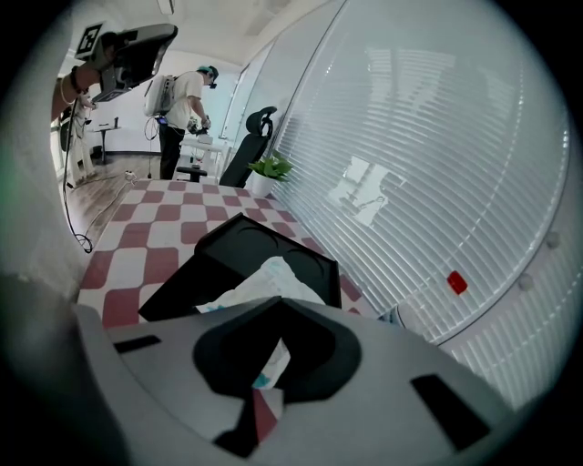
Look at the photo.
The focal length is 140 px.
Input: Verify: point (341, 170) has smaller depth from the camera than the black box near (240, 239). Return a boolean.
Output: False
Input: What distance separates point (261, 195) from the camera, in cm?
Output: ~64.9 cm
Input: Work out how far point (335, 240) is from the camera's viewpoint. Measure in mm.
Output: ~480 mm
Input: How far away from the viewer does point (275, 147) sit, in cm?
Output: ~75.9 cm
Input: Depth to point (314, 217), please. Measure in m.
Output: ~0.560 m
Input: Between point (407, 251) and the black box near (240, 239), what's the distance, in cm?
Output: ~41.1 cm
